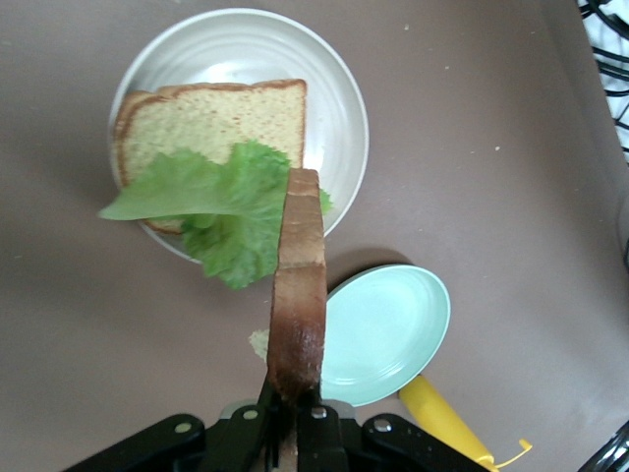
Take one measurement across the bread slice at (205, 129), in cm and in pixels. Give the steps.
Real span ≈ 13.9 cm
Edge pixels: (114, 139), (304, 119)
Span in the image = √((304 - 114)² + (139 - 119)²) = 191 px
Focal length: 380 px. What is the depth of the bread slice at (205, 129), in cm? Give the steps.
Distance = focal length × real span / span in the image = 380 × 13.9 / 191 = 27.7 cm
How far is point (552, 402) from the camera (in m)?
0.782
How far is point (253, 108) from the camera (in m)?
0.282
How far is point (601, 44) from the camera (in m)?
0.428
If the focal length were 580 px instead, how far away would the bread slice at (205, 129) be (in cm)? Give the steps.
Distance = focal length × real span / span in the image = 580 × 13.9 / 191 = 42.2 cm
